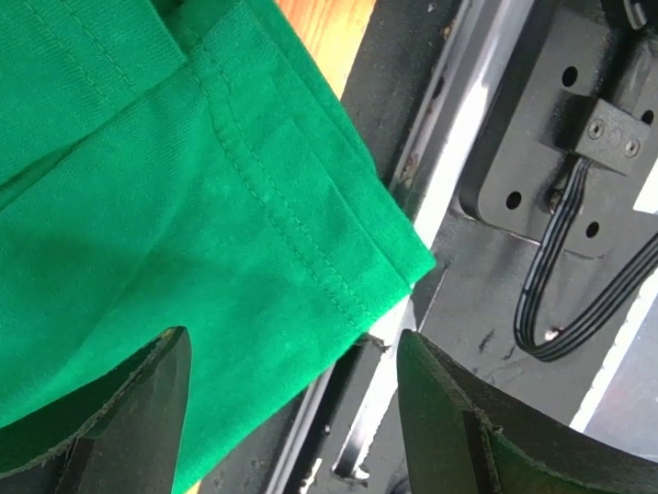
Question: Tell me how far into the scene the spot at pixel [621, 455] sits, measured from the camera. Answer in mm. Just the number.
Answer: 81

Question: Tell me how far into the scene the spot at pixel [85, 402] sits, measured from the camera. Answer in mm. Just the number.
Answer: 92

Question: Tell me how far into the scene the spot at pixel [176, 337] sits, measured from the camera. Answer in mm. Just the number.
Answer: 135

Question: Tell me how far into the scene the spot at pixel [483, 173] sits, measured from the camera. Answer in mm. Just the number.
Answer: 186

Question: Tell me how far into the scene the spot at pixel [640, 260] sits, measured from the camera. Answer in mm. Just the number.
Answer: 186

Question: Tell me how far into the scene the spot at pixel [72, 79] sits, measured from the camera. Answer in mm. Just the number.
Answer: 127

